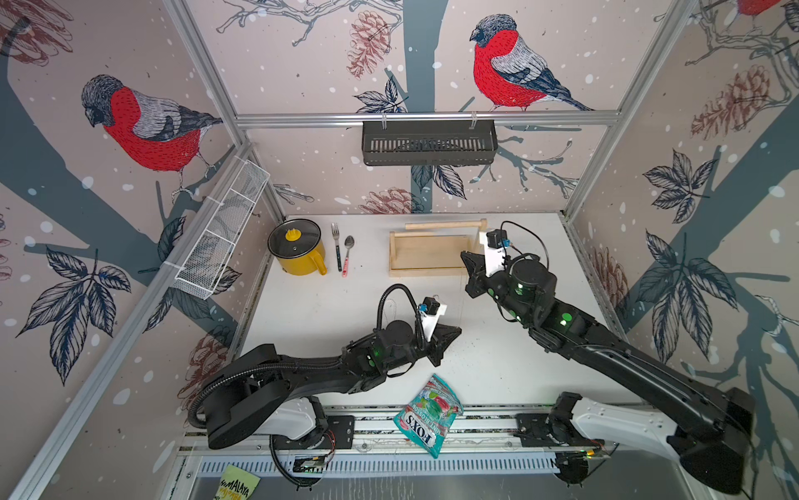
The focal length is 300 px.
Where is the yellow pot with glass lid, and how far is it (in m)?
(299, 246), 0.976 m
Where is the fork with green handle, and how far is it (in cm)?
(334, 226), 117.8 cm
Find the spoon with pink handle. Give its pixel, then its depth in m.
(349, 241), 1.130 m
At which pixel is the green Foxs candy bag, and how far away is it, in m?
(437, 398), 0.761 m
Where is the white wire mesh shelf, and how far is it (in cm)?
(199, 276), 73.3 cm
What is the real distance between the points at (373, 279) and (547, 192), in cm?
76.2
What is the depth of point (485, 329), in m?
0.933
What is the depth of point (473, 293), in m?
0.621
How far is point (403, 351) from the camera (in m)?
0.608
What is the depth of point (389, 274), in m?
1.041
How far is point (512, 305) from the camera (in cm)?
56.5
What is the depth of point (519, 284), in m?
0.506
